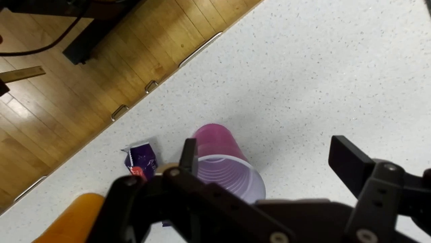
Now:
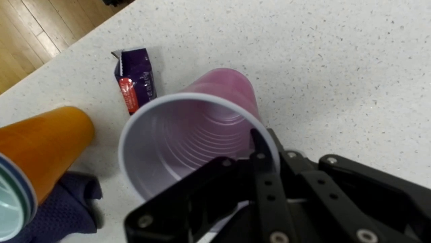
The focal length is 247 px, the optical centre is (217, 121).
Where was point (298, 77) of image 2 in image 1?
[265, 137]
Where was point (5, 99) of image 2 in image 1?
[29, 198]
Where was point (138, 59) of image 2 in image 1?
[143, 151]
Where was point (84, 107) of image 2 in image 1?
[100, 191]
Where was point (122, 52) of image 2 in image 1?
[131, 149]
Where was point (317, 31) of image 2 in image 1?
[272, 105]
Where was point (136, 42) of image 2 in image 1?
[138, 135]
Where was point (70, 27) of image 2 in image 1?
[41, 89]
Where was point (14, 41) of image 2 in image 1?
out of view
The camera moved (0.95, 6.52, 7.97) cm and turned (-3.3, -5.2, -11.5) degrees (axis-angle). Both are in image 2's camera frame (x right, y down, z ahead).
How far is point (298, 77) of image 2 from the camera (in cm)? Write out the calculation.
Same point in image 1: (265, 137)
Lens distortion: small
With the camera's turn undone = (265, 137) rotated by (3.3, 5.2, 11.5) degrees = (286, 135)
Shift in y = 135 - 77 = 58 px
Pixels from centre = 135 - 121 = 14 px
Depth = (focal length * move down - pixels from centre * move ahead) / shift = (247 * 6.52 - 14 * 7.97) / 58 = (1610.44 - 111.58) / 58 = 1498.86 / 58 = 25.8 cm
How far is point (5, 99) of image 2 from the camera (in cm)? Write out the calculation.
Same point in image 1: (29, 198)
Lens distortion: small
With the camera's turn undone = (29, 198) rotated by (3.3, 5.2, 11.5) degrees = (55, 145)
Shift in x = 55 - 5 = 50 px
Pixels from centre = 55 - 217 = -162 px
Depth = (focal length * move right - pixels from centre * move ahead) / shift = (247 * 0.95 - (-162) * 7.97) / 50 = (234.65 - (-1291.14)) / 50 = 1525.79 / 50 = 30.5 cm
